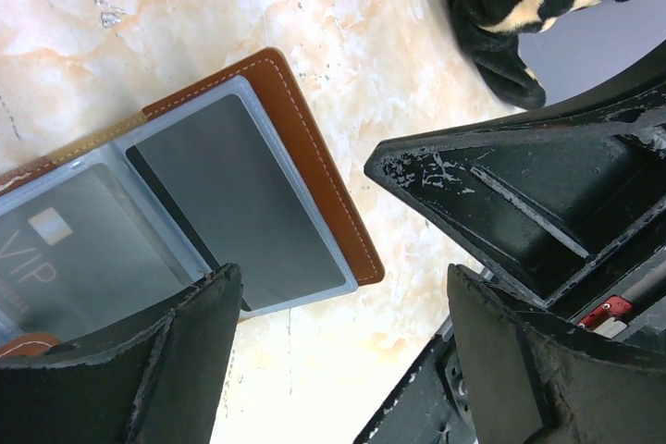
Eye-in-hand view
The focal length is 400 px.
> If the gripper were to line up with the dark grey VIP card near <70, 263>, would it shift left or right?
left
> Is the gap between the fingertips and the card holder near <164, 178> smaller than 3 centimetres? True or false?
false
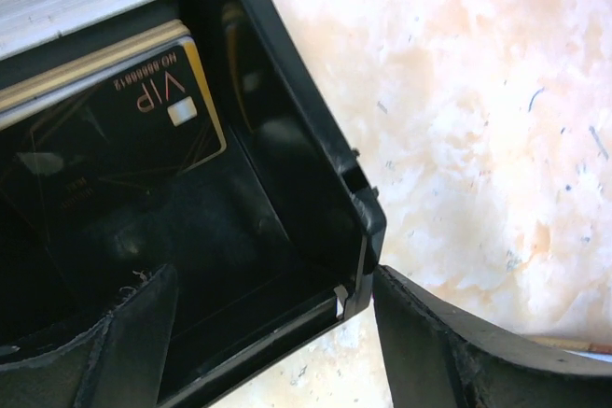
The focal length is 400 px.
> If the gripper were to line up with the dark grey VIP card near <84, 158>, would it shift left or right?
left
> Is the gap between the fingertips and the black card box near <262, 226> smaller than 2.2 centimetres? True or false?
false
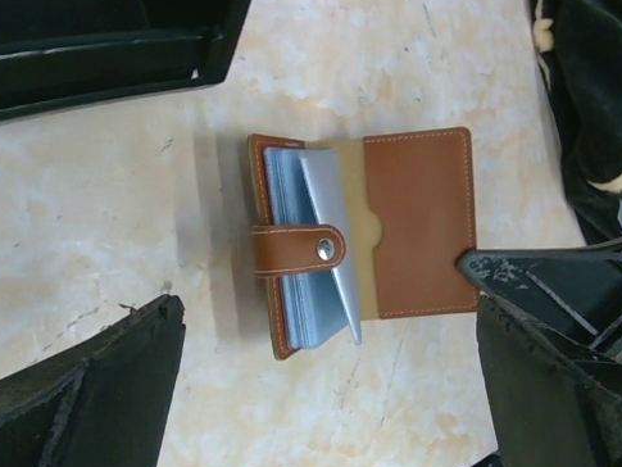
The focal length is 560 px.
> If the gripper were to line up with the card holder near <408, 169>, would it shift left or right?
right
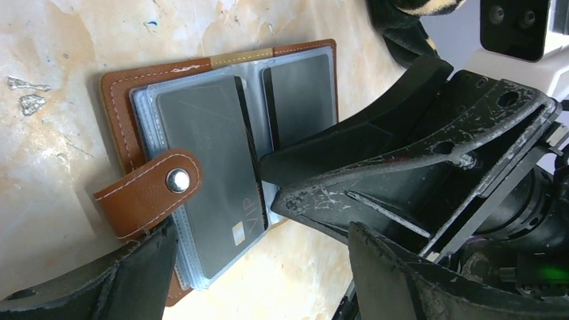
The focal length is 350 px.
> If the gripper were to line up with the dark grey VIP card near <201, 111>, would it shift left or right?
left
